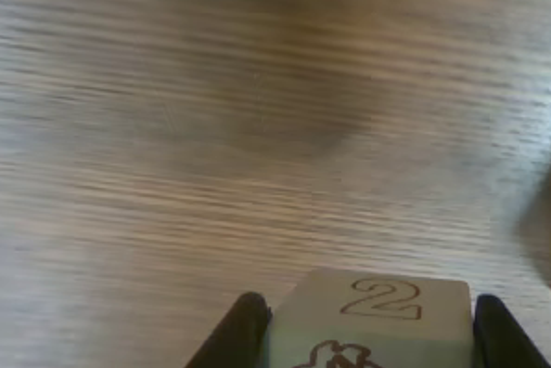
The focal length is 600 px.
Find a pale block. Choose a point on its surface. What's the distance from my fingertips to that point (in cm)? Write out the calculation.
Where the fingertips would meet: at (364, 328), depth ≈ 9.5 cm
Pale block: at (373, 333), depth ≈ 7.9 cm
Ahead = object depth - fingertip depth = 7.9 - 9.5 = -1.6 cm
Right of the fingertips ≈ 0.1 cm
Down from the fingertips ≈ -0.5 cm
Straight-line distance = sqrt(ahead^2 + right^2 + down^2) = sqrt((-1.6)^2 + 0.1^2 + (-0.5)^2) = 1.7 cm
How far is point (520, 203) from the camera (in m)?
0.142
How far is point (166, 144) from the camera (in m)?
0.132
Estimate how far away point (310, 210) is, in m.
0.142
